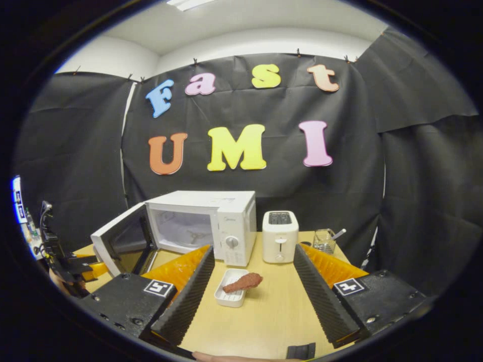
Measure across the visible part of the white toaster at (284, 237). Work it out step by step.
Real size ≈ 11.9 cm
Edge pixels: (262, 237), (298, 237)
Size in the image = 298 − 262 = 36 px
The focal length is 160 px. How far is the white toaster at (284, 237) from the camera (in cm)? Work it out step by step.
Depth = focal length × real size ÷ size in the image = 160 × 11.9 ÷ 36 = 52.9 cm
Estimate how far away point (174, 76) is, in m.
0.90
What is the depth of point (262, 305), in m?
0.30
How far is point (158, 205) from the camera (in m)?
0.55
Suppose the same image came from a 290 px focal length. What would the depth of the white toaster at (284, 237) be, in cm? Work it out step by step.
Depth = focal length × real size ÷ size in the image = 290 × 11.9 ÷ 36 = 95.9 cm
